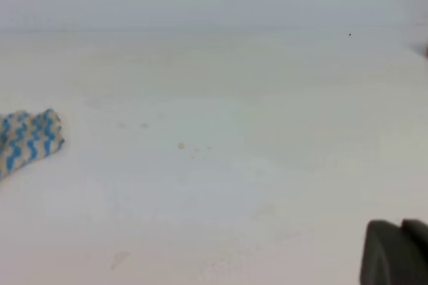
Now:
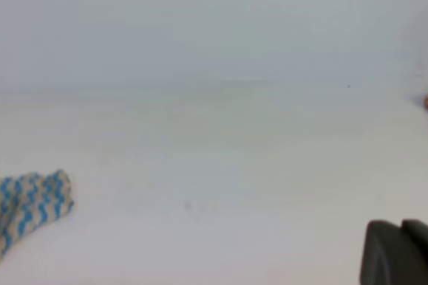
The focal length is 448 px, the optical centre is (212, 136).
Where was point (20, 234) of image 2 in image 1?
[8, 169]
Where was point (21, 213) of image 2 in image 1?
[10, 149]
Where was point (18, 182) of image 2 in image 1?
[6, 120]
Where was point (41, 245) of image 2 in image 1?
[30, 181]
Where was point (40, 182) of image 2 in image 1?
[29, 120]
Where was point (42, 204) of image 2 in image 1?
[31, 141]
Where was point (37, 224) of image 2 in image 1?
[26, 160]
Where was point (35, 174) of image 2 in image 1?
[24, 113]
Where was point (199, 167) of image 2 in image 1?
[194, 110]
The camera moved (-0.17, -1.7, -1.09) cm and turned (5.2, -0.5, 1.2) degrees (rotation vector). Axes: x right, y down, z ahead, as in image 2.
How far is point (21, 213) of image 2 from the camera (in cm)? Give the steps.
In image 1: (10, 149)
Lens distortion: small
With the camera's turn undone = (10, 149) rotated by (-5.2, 0.5, -1.2) degrees = (14, 194)
Parallax in y = 194 − 213 = -19 px
Pixels from centre = 194 − 136 = 58 px
Depth = (focal length × move down − pixels from centre × move ahead) ÷ parallax = (448 × (-1.7) − 58 × (-1.09)) ÷ (-19) = (-761.6 − (-63.22)) ÷ (-19) = -698.38 ÷ (-19) = 36.8 cm
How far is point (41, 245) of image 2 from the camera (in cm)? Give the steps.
In image 1: (30, 181)
Lens distortion: small
With the camera's turn undone = (30, 181) rotated by (-5.2, 0.5, -1.2) degrees = (33, 226)
Parallax in y = 226 − 245 = -19 px
Pixels from centre = 226 − 136 = 90 px
Depth = (focal length × move down − pixels from centre × move ahead) ÷ parallax = (448 × (-1.7) − 90 × (-1.09)) ÷ (-19) = (-761.6 − (-98.1)) ÷ (-19) = -663.5 ÷ (-19) = 34.9 cm
